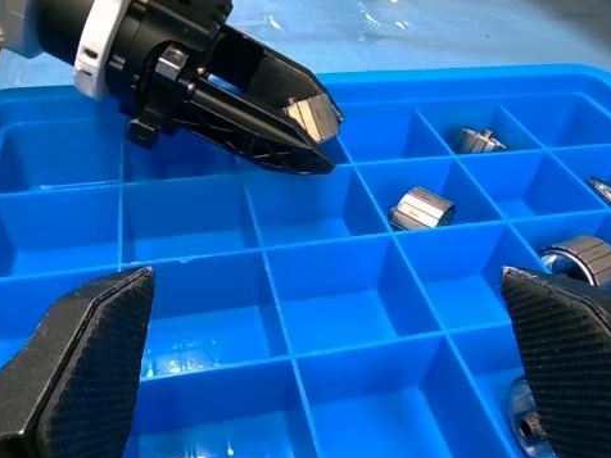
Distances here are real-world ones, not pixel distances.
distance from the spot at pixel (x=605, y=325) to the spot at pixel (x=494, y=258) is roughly 15.6 cm
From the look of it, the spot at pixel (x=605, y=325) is 7.7 cm from the camera.
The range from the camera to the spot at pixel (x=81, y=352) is 6.7 cm.
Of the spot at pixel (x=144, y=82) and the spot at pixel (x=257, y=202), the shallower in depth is the spot at pixel (x=144, y=82).
